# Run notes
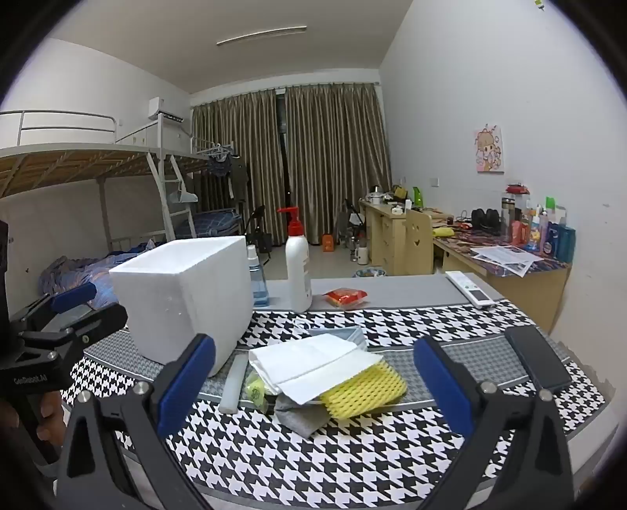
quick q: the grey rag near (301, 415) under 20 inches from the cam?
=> Yes
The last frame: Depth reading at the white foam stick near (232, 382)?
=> 10.5 inches
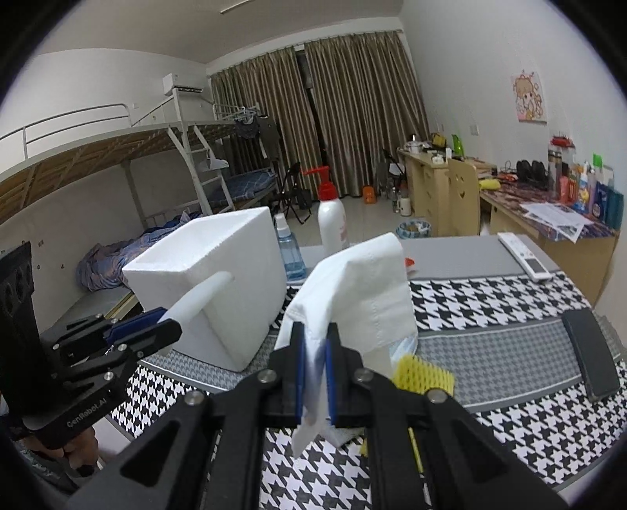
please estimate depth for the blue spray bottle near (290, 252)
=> 16.7 inches
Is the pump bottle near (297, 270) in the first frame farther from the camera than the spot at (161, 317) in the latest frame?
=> Yes
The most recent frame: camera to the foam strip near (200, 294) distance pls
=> 6.9 inches
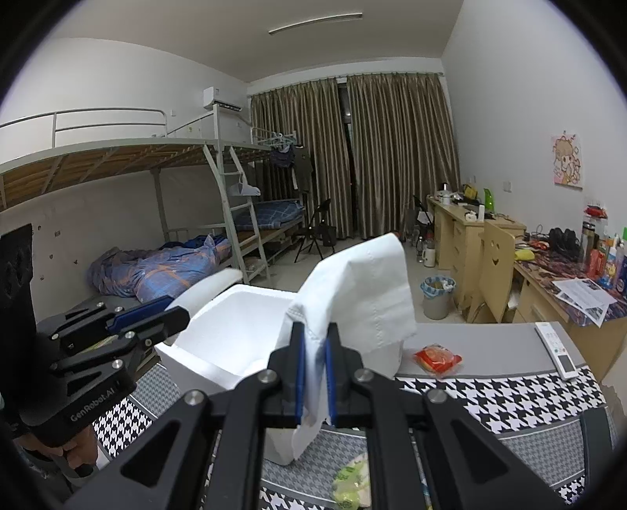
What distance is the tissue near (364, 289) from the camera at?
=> 5.5 inches
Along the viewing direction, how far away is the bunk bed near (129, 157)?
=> 50.6 inches
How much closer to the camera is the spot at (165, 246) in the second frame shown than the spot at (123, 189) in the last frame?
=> 54.5 inches
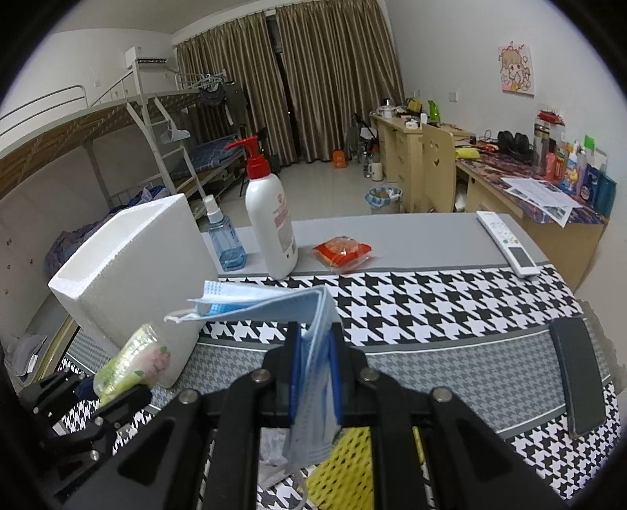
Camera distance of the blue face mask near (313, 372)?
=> 3.9 inches
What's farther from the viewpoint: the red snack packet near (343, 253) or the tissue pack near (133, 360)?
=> The red snack packet
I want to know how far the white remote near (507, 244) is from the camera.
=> 11.6 inches
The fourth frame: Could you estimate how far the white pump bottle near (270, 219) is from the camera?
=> 11.3 inches
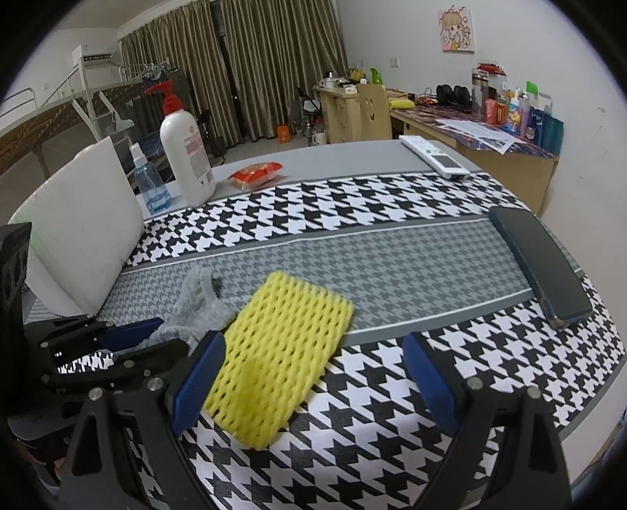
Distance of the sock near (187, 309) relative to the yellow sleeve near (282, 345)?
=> 3.3 inches
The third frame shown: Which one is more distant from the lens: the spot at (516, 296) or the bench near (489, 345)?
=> The spot at (516, 296)
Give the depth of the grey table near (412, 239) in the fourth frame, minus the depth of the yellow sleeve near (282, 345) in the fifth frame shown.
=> 9.1 inches
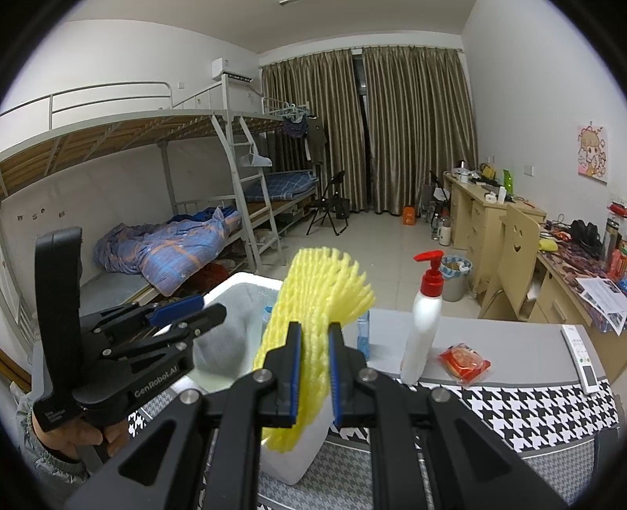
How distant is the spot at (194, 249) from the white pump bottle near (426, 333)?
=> 53.8 inches
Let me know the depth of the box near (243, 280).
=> 11.6 inches
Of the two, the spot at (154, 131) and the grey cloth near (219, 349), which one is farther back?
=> The spot at (154, 131)
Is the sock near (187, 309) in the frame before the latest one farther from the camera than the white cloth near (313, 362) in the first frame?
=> No
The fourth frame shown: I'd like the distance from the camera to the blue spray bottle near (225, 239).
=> 14.0 inches
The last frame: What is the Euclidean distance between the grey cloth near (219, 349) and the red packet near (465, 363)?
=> 13.7 inches
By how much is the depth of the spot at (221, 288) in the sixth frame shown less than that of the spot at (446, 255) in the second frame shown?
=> 5.6 inches
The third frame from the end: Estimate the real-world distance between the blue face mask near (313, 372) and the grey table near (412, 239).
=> 13.0 inches
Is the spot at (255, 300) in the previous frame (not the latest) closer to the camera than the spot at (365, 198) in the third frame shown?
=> Yes
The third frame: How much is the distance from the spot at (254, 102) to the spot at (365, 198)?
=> 102.8 inches
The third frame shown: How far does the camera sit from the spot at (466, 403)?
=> 10.5 inches
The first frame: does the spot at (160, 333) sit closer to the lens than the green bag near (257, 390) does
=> No
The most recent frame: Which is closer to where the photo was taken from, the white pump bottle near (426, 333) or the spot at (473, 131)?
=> The white pump bottle near (426, 333)
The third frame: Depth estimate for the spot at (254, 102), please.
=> 135.2 inches
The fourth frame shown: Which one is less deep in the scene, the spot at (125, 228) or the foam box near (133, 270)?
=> The foam box near (133, 270)
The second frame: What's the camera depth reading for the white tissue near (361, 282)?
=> 5.1 inches
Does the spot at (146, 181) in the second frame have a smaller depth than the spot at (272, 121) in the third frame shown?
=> Yes
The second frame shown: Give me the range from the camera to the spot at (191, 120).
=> 111.0 inches
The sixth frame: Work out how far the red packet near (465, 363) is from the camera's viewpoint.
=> 11.3 inches
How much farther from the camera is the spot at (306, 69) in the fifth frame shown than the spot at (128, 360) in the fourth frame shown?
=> 96.7 inches
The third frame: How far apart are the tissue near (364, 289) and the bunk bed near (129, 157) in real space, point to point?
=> 79.8 inches
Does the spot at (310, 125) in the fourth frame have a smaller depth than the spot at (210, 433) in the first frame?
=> No
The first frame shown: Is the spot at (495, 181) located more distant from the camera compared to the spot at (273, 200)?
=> No
